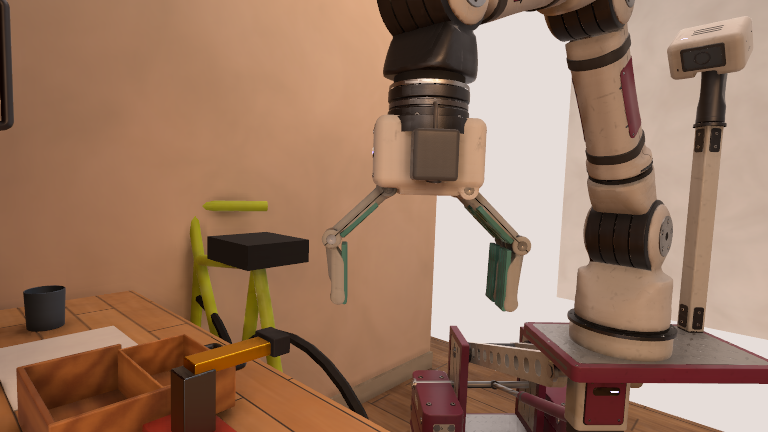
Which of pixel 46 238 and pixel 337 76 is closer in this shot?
pixel 46 238

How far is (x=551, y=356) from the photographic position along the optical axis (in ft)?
2.373

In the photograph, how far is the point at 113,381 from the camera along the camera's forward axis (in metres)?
0.632

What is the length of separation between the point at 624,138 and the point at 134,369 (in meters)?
0.762

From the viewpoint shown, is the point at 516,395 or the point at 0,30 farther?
the point at 516,395

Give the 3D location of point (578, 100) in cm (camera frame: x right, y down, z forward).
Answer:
(28.6, -17.0, 62.6)

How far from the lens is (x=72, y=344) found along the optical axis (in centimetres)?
80.7

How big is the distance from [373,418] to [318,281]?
26.57 inches

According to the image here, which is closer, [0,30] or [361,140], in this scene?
[0,30]

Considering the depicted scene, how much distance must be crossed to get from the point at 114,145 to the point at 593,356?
1.270 meters

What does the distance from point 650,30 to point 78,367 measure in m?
4.269

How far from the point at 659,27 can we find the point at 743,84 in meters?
0.767

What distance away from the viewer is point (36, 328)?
868 millimetres

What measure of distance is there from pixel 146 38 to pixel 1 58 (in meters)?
0.599

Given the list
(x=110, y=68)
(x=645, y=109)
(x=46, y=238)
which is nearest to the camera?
(x=46, y=238)

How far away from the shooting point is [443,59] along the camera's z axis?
298 mm

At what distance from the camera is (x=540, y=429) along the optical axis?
4.408 feet

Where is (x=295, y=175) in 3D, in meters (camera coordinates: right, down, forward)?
(-0.343, -0.157, 1.649)

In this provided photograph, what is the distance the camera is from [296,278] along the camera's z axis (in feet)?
5.552

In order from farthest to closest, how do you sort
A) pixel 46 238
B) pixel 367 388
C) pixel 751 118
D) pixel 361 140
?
pixel 751 118 > pixel 367 388 > pixel 361 140 > pixel 46 238

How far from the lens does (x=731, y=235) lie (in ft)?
10.496

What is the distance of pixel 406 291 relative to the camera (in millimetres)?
2234

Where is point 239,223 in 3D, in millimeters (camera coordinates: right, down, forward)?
(-505, 26, 1489)
